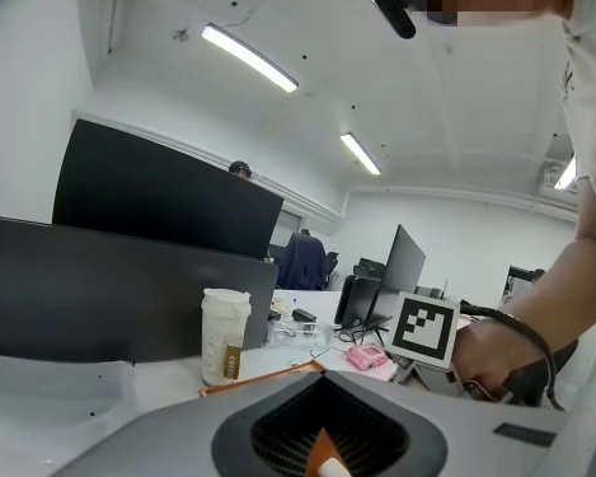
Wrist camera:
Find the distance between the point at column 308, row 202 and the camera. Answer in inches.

157.8 inches.

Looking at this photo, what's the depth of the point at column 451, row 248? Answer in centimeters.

290.5 centimeters.

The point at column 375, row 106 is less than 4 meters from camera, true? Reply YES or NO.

YES.

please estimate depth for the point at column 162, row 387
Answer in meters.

0.256 meters.

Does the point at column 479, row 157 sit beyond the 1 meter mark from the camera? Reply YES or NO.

YES.

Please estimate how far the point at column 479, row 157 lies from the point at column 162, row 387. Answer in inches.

172.8 inches.

